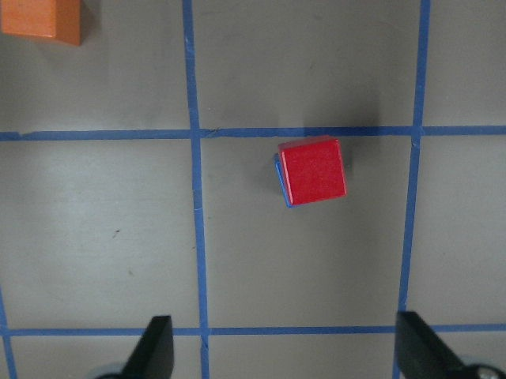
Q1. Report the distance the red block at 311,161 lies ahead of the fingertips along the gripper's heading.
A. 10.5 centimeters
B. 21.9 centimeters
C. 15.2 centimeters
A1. C. 15.2 centimeters

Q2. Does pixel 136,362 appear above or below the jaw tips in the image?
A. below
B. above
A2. A. below

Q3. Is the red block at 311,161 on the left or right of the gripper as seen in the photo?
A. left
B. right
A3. B. right

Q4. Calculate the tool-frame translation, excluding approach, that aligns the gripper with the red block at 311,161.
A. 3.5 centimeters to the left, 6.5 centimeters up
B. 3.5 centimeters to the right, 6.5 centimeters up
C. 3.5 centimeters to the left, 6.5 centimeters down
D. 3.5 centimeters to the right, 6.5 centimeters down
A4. B. 3.5 centimeters to the right, 6.5 centimeters up

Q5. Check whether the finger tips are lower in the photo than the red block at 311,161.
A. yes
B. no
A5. A. yes

